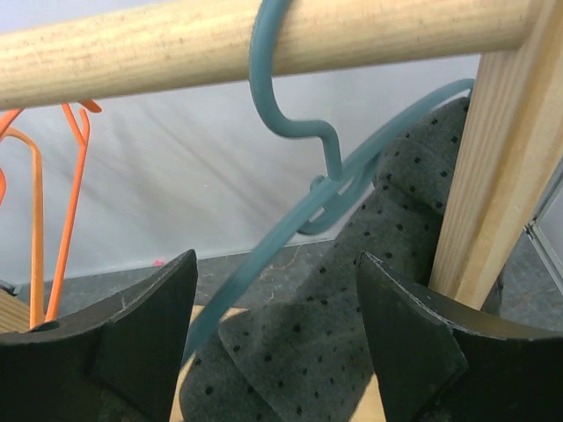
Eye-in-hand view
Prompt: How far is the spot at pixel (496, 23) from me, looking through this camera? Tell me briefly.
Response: Somewhere near 87 millimeters.

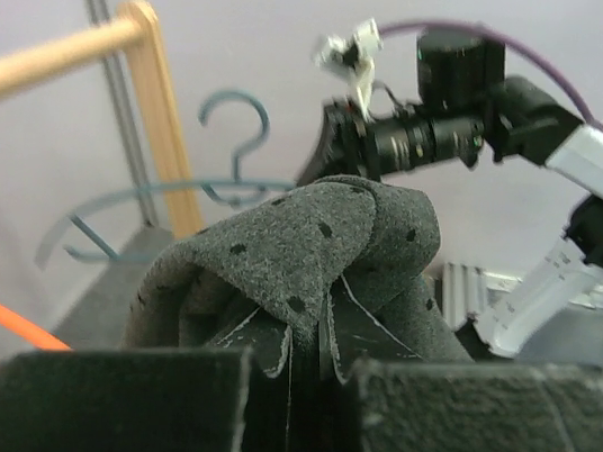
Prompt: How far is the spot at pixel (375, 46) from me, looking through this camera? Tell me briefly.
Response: Somewhere near 349 millimeters.

